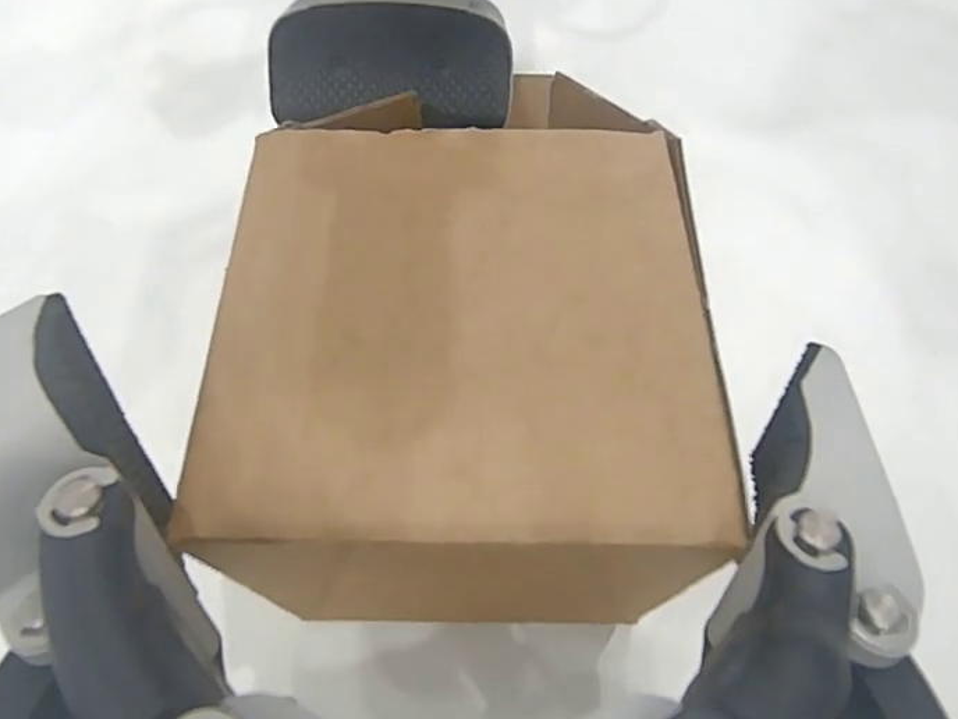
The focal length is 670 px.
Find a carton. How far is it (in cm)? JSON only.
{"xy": [458, 353], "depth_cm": 10.4}
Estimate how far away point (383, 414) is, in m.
0.099
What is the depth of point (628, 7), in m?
0.283
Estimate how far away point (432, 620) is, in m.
0.147
